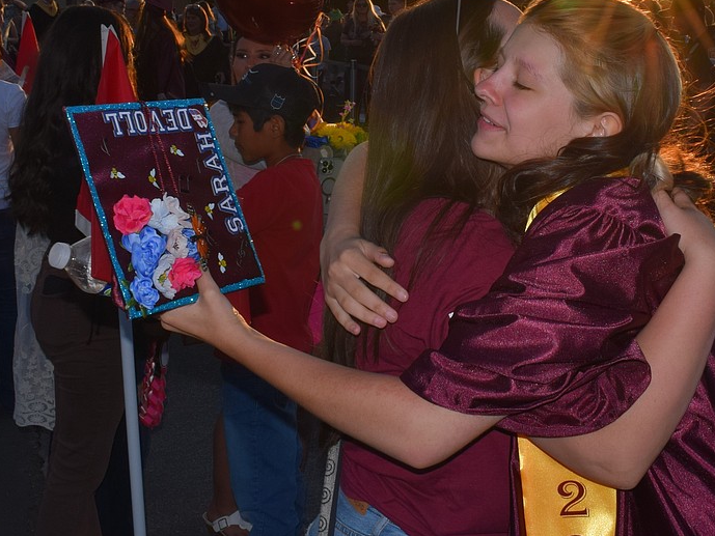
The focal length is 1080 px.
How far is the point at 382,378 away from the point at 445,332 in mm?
216

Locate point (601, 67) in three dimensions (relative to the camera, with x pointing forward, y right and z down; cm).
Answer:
(167, 38, -31)

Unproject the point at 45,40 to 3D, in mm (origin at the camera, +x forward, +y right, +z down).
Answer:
(3796, -1090, -795)

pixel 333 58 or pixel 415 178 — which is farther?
pixel 333 58

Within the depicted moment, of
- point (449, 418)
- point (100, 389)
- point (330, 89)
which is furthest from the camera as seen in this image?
point (330, 89)

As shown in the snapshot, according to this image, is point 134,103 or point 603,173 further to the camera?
point 134,103

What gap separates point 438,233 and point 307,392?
1.18 feet

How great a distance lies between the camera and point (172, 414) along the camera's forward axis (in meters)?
6.16

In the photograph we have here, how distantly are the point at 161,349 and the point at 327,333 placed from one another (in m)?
1.87

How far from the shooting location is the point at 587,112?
169 cm

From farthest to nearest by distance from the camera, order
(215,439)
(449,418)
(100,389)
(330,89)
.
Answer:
(330,89) > (215,439) > (100,389) > (449,418)

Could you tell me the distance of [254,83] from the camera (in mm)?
3988

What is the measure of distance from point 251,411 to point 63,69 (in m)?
1.33

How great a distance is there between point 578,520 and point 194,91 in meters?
7.54

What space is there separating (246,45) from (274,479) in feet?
9.92

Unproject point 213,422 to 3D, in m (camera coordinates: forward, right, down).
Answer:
(6.03, -0.79, 0.85)

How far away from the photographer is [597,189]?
5.09 ft

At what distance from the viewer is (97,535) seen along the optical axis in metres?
3.61

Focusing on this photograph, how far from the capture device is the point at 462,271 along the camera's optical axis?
5.83 feet

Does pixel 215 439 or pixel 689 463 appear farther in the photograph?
pixel 215 439

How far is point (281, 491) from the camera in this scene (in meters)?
3.76

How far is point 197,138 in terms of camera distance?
6.76 ft

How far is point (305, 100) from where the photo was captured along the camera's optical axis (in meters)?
4.04
